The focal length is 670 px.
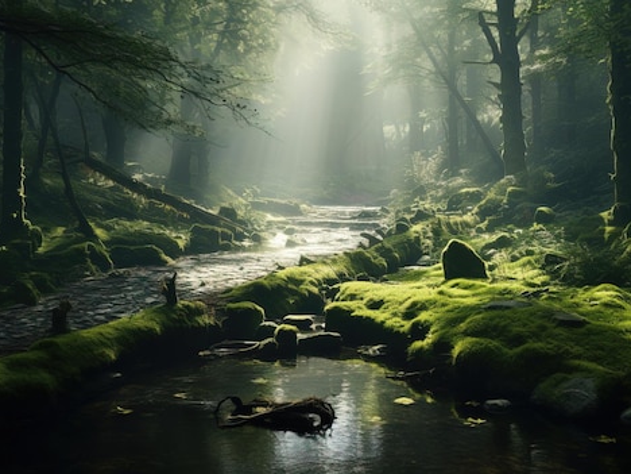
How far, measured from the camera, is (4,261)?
16992mm

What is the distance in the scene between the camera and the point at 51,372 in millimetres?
8956

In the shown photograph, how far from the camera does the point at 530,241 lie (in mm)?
19023

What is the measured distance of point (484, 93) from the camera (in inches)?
2129

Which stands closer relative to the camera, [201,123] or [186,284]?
[186,284]

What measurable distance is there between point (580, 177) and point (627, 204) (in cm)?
1045

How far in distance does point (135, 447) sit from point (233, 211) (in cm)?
2521

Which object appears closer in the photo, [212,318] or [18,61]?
[212,318]

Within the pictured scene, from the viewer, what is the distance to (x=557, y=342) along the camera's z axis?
9425mm

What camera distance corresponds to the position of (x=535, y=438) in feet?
25.2

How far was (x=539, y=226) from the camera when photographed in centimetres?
2110

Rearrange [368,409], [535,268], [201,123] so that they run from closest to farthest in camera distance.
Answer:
[368,409], [535,268], [201,123]

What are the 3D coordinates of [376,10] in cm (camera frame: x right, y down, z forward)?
(345, -1274, 3743)

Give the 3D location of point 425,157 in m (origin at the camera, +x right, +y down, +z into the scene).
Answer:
(10.69, -7.73, 64.59)

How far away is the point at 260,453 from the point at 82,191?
21.9m

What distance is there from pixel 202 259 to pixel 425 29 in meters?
21.5

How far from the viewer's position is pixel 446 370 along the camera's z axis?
1013 centimetres

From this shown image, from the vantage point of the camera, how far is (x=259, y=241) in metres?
29.5

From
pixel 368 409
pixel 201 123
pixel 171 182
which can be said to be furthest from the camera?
pixel 201 123

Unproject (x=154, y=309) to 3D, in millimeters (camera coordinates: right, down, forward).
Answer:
(-2879, 1302, 11997)

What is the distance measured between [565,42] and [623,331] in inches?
582

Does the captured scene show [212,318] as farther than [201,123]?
No

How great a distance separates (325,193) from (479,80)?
55.4ft
